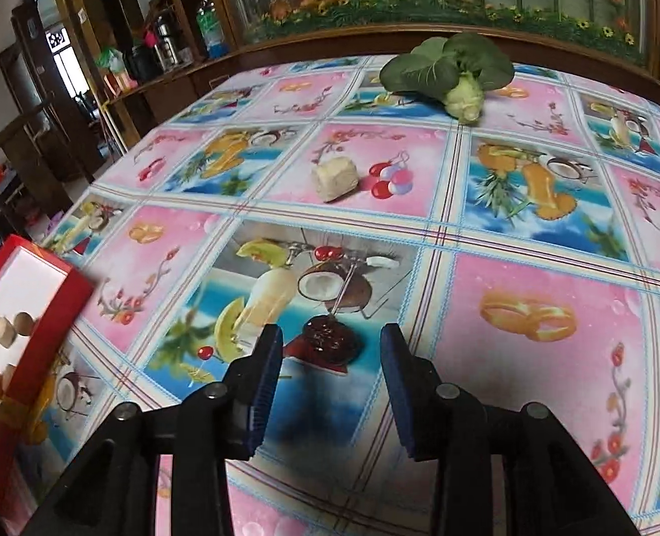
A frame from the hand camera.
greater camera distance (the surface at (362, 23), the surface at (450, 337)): the surface at (362, 23)
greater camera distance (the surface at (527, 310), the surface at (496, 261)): the surface at (496, 261)
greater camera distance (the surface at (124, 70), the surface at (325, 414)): the surface at (124, 70)
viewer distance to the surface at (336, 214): 7.9 inches
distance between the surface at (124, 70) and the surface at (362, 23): 54.4 inches
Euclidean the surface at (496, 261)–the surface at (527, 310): 1.3 inches
